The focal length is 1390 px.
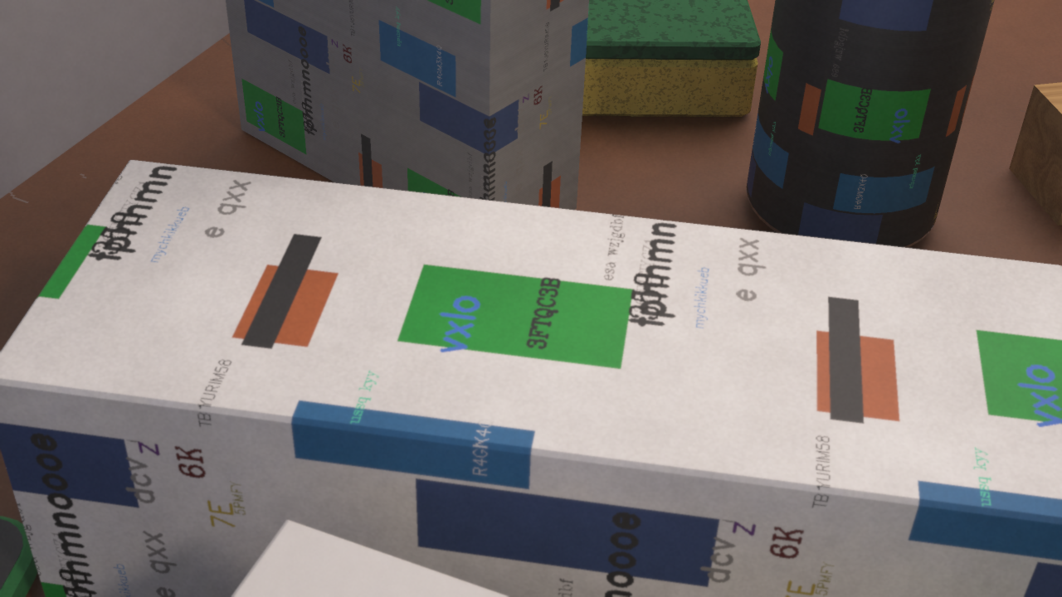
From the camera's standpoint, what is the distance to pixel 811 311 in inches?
10.16

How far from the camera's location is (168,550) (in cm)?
26.0

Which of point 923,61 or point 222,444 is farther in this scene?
point 923,61

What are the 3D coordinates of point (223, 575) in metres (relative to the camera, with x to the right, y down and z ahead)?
(-0.058, 0.052, 0.262)

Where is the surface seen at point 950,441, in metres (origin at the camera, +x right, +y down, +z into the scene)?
(0.070, 0.024, 0.233)

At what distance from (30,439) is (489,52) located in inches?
5.50

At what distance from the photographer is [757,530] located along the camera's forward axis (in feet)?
0.76

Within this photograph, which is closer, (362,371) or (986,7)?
(362,371)

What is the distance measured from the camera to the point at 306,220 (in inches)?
10.83

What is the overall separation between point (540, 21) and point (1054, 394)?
0.505 feet

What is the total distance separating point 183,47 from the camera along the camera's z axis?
995mm

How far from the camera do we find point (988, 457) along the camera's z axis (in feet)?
0.76

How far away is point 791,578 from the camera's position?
0.24m

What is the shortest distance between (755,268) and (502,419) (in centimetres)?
6.4

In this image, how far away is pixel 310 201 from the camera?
0.918 ft

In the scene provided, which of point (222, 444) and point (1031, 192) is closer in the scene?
point (222, 444)

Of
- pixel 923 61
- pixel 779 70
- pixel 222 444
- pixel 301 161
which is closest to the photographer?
pixel 222 444

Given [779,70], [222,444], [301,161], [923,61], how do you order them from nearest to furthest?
[222,444], [923,61], [779,70], [301,161]

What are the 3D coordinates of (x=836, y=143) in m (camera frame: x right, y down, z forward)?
(0.077, -0.039, 0.352)

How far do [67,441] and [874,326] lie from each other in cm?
14.6

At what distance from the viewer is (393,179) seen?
0.38 meters

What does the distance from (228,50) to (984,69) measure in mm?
247

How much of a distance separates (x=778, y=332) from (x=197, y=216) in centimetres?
11.5
